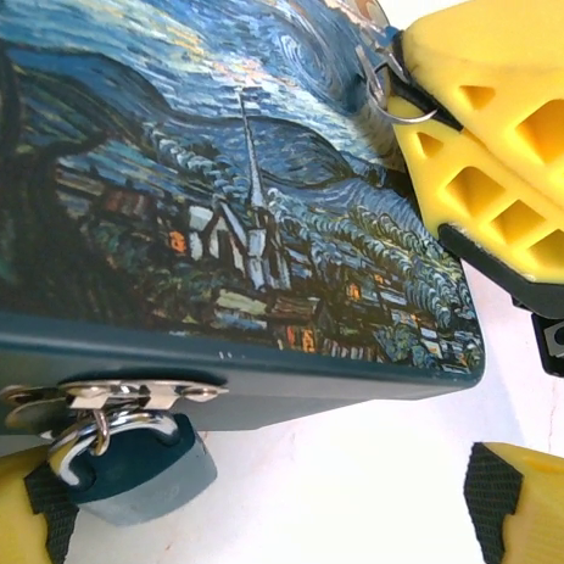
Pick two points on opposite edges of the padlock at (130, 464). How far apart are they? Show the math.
Physical size: about 2.3 cm
Endpoints: (70, 494), (195, 432)
Size in the image = sqrt((195 - 70)^2 + (494 - 432)^2) = 140 px
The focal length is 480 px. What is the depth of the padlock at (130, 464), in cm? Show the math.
Depth = focal length * physical size / size in the image = 480 * 2.3 / 140 = 7.9 cm
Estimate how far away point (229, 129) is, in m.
0.073
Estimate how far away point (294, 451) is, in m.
0.162
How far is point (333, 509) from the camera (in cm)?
16.5
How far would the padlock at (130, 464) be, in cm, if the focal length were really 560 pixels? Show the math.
Depth = focal length * physical size / size in the image = 560 * 2.3 / 140 = 9.2 cm
